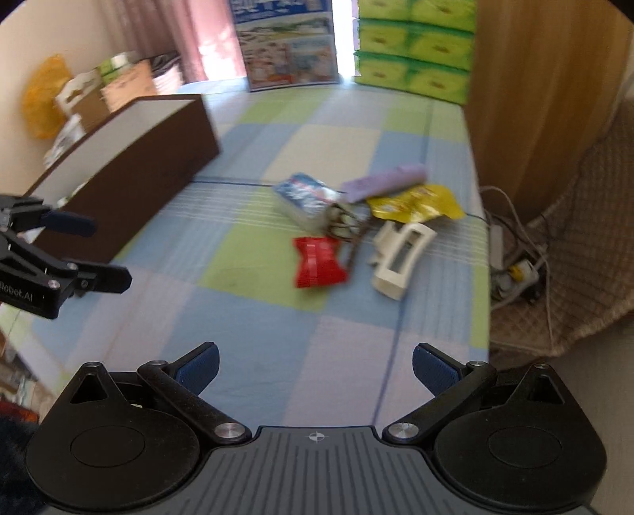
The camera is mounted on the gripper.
Is there a purple tube in view? Reply YES or NO.

YES.

Is the distance from the camera to the point at column 453, row 416 smaller than the distance from the camera to the red packet at column 319, row 262? Reply YES or NO.

YES.

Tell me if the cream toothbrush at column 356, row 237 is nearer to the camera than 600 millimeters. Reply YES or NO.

I can't find the cream toothbrush in this picture.

blue-labelled tissue pack visible? Reply YES or NO.

YES.

How far away from the viewer does the yellow packet at column 416, row 204 sit, in mm? Roughly is fine.

Maybe 325 millimeters.

Judge whether the point at column 316, row 107 lies more than 300 millimeters away from the camera. Reply YES or NO.

YES.

